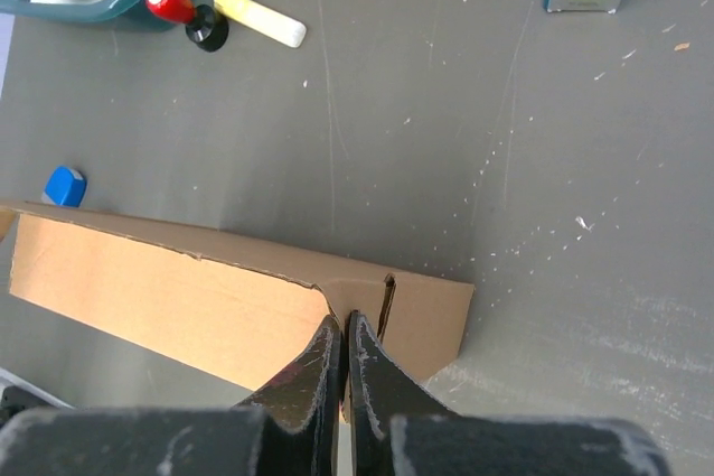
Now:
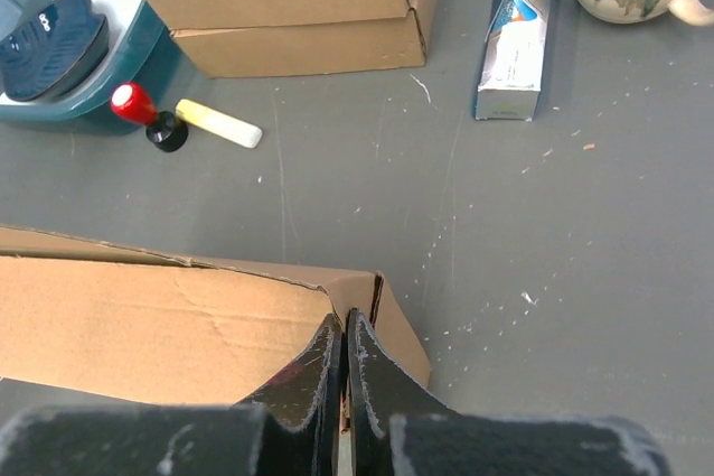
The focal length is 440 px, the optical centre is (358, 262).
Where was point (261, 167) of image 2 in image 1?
[306, 69]
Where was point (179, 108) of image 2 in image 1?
[217, 0]
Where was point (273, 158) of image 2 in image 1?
[319, 59]
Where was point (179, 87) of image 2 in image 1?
out of view
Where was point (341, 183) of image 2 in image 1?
[391, 89]
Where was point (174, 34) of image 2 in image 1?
out of view
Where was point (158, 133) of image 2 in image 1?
[198, 32]
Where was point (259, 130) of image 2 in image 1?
[302, 26]
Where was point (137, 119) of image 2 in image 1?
[174, 17]
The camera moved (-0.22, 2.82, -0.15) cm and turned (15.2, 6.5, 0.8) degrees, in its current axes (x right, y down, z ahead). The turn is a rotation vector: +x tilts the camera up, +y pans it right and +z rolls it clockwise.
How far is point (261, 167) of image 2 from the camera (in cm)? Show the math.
In image 1: (306, 69)
Lens distortion: small
Without the rotation = (306, 69) rotated by (-15.2, -6.5, -0.8) degrees = (258, 195)
Shift in y = 195 − 167 = 28 px
Pixels from centre = 195 − 262 = -67 px
Depth = (focal length × move down − pixels from centre × move ahead) / shift = (440 × 2.82 − (-67) × (-0.15)) / 28 = (1240.8 − 10.05) / 28 = 1230.75 / 28 = 44.0 cm
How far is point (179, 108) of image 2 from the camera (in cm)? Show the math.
In image 1: (217, 0)
Lens distortion: small
Without the rotation = (217, 0) rotated by (-15.2, -6.5, -0.8) degrees = (176, 134)
Shift in y = 134 − 108 = 26 px
Pixels from centre = 134 − 262 = -128 px
Depth = (focal length × move down − pixels from centre × move ahead) / shift = (440 × 2.82 − (-128) × (-0.15)) / 26 = (1240.8 − 19.2) / 26 = 1221.6 / 26 = 47.0 cm
